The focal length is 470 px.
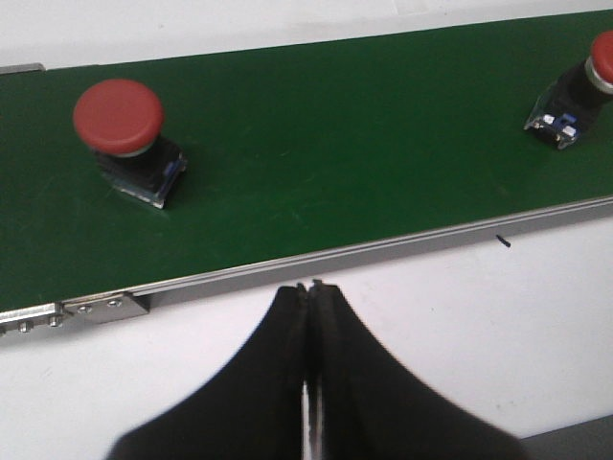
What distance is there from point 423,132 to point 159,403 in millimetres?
245

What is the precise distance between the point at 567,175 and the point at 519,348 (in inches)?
4.99

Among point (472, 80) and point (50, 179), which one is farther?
point (472, 80)

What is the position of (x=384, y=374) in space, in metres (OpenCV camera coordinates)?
(0.013, 0.027, 0.077)

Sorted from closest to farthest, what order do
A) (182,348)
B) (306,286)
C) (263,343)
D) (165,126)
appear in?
(263,343), (165,126), (182,348), (306,286)

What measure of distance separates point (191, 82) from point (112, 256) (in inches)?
4.76

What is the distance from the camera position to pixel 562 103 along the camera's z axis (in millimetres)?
291

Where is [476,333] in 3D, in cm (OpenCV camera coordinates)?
(12.2, 9.0, 34.2)

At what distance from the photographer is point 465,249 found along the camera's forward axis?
0.36 metres

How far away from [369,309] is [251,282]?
8.7 centimetres

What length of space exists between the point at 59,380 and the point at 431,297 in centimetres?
25.6

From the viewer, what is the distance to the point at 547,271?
0.36 m

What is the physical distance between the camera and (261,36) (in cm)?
40.7

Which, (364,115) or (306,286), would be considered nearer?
(364,115)

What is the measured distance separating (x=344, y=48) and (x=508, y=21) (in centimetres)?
13.0

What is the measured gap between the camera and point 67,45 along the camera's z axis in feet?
1.25

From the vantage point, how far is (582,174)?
0.32 metres

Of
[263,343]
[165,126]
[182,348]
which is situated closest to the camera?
[263,343]

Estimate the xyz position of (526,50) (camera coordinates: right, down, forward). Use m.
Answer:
(0.161, -0.116, 0.347)

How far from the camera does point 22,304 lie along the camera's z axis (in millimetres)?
247

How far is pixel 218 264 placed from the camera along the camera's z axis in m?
0.27

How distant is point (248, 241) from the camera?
274mm
